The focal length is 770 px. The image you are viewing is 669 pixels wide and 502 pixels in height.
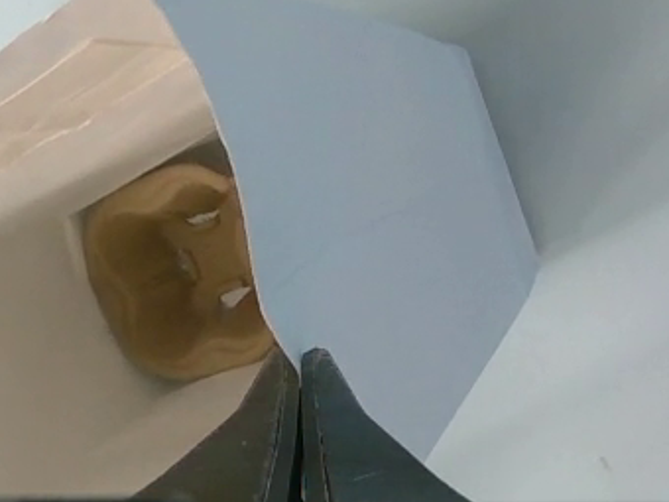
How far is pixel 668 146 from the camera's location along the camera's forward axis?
349 millimetres

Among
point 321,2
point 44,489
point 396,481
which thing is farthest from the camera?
point 321,2

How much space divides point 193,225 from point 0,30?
6.99 inches

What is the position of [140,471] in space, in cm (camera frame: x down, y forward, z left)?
(10.2, 35.2, 9.1)

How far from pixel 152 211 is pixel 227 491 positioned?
0.980 feet

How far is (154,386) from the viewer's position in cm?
39.2

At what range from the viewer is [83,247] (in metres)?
0.370

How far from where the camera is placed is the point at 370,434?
9.9 cm

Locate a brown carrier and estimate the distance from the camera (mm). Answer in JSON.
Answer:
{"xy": [178, 268], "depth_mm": 383}

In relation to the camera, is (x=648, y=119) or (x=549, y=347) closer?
(x=648, y=119)

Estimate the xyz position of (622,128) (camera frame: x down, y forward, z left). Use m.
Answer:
(-0.056, 0.352, -0.129)

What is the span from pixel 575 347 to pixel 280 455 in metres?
0.319

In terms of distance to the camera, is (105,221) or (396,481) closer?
(396,481)

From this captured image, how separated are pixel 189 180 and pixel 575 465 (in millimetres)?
244

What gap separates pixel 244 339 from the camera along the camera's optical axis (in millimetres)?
380

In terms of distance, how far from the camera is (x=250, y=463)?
3.46 inches

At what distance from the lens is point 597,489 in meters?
0.400

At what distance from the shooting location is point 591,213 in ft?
1.200
